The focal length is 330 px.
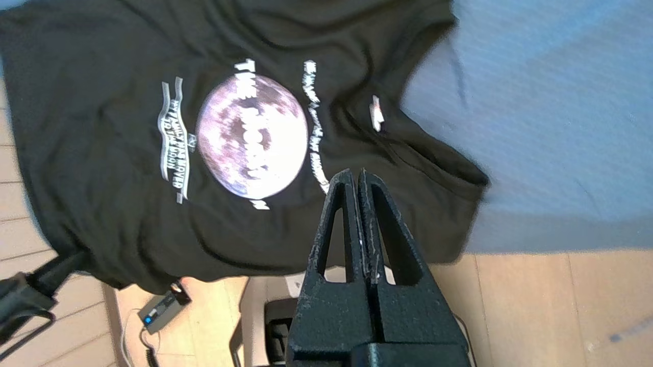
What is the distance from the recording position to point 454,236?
305 millimetres

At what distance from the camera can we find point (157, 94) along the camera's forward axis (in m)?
0.386

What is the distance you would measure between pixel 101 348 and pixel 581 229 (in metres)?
1.528

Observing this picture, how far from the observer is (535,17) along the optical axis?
0.851ft

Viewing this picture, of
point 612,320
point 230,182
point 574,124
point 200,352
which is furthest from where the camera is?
point 200,352

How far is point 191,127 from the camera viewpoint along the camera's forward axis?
36.8 centimetres

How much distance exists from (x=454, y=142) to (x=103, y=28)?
44.6cm

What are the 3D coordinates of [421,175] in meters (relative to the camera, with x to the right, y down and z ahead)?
(0.089, -0.009, 0.304)

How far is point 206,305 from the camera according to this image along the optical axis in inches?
44.45

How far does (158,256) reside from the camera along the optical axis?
436 mm

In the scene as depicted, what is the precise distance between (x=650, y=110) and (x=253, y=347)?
2.660 ft

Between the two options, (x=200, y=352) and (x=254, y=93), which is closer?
(x=254, y=93)

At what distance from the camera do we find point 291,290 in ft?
2.453

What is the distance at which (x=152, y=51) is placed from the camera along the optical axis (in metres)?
0.386

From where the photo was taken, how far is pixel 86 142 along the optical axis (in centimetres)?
43.9

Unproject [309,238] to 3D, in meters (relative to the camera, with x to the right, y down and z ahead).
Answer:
(-0.018, 0.061, 0.374)

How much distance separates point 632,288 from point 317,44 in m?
0.863

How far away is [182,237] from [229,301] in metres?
0.767

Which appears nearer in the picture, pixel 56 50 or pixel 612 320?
pixel 56 50

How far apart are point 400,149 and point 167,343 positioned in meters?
1.288

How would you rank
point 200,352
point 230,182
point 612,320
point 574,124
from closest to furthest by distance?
1. point 574,124
2. point 230,182
3. point 612,320
4. point 200,352

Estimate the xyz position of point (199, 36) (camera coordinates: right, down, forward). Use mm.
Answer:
(-136, -160, 354)
